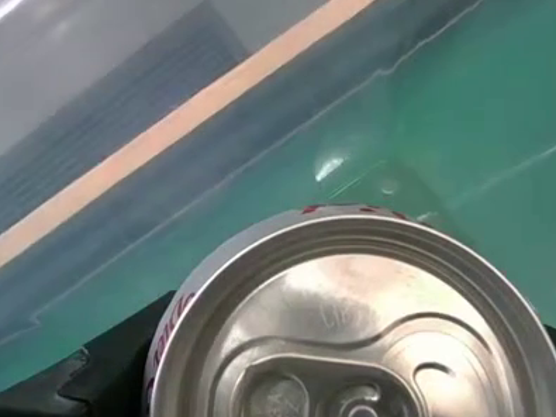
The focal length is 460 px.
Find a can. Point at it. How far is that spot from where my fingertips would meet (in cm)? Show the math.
Where the fingertips would meet: pixel (327, 312), depth: about 11.0 cm
Can: pixel (355, 362), depth: about 6.6 cm
Forward = object depth - fingertip depth = 6.6 - 11.0 = -4.4 cm
Right of the fingertips: about 0.0 cm
Down from the fingertips: about 0.0 cm
Total distance = sqrt(forward^2 + right^2 + down^2) = sqrt((-4.4)^2 + 0.0^2 + 0.0^2) = 4.4 cm
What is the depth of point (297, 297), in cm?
7.0
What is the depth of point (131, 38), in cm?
22.4
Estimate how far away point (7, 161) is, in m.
0.21
